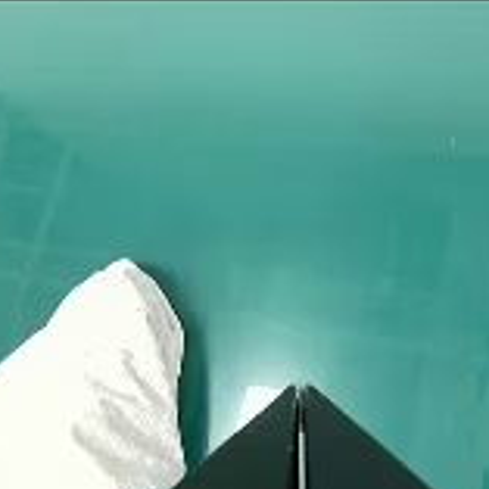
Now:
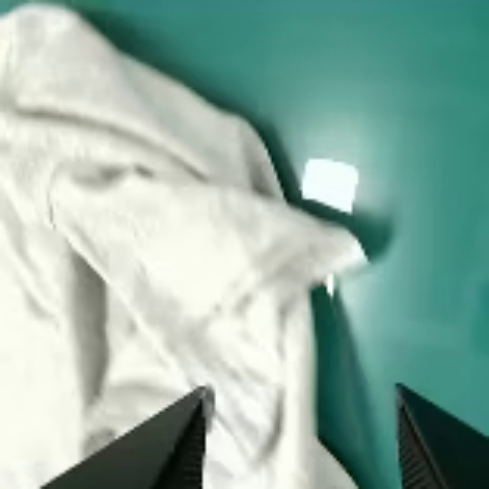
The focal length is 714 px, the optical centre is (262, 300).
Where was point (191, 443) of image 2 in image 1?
on the gripper
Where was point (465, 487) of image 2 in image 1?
on the gripper
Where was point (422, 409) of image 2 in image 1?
on the gripper
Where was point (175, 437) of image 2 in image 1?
on the gripper
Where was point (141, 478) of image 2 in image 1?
on the gripper
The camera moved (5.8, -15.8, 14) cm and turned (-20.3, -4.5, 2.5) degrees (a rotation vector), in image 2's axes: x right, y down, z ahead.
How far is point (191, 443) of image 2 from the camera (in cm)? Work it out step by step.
Match in image 1: it moves with the camera, so can't triangulate
Estimated depth ≈ 14.7 cm
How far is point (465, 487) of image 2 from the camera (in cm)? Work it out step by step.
Match in image 1: it moves with the camera, so can't triangulate
Estimated depth ≈ 11.5 cm
